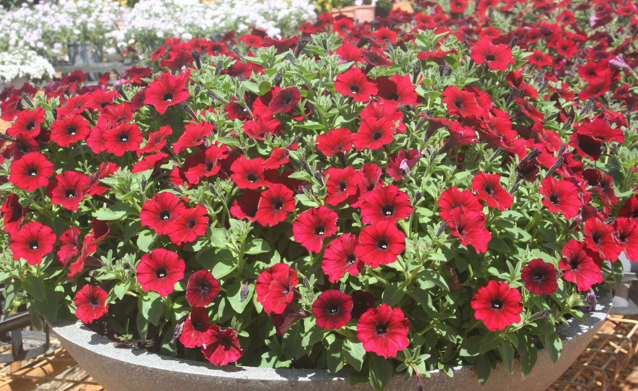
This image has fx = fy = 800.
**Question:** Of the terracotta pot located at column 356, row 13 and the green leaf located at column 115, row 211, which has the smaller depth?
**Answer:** the green leaf

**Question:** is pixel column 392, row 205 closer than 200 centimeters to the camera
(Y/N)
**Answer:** Y

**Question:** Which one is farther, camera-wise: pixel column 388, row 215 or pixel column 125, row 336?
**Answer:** pixel column 125, row 336

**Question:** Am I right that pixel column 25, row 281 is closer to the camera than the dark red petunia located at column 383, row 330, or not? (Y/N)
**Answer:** N

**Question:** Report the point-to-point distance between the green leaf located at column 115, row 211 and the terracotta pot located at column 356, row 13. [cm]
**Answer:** 394.9 centimeters

